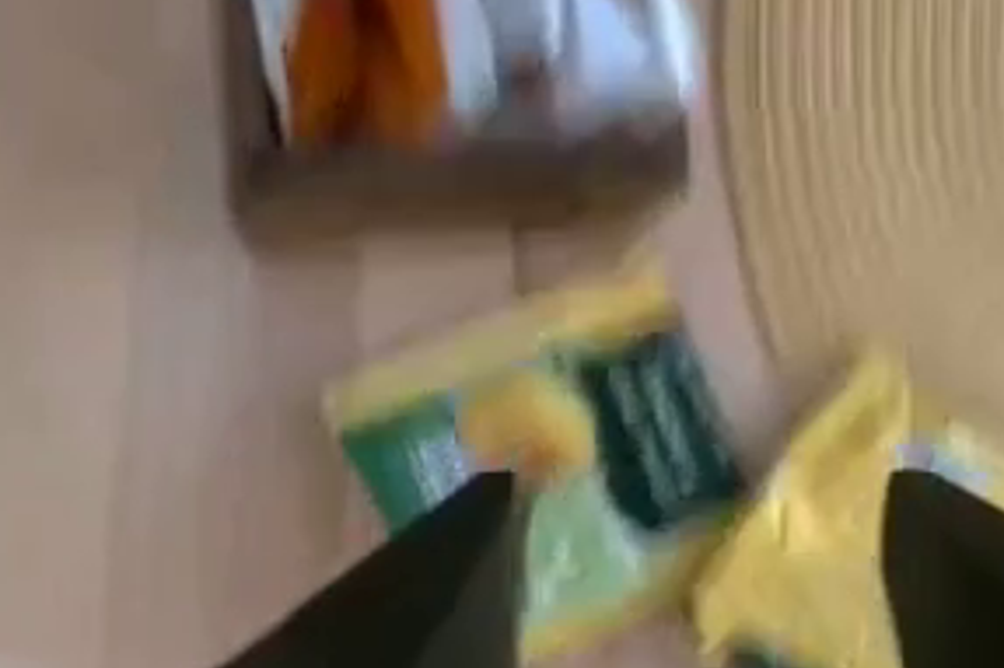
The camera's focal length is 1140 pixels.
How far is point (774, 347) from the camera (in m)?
0.250
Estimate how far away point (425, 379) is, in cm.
23.1
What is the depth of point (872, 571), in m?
0.242
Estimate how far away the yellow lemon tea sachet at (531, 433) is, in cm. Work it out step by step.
Actual size ≈ 6.8 cm
Opposite edges: (486, 323), (612, 627)
Apparent size = √((612 - 486)² + (627 - 323)²) = 329 px
Distance from the camera = focal length · actual size / apparent size = 1140 · 6.8 / 329 = 23.6 cm
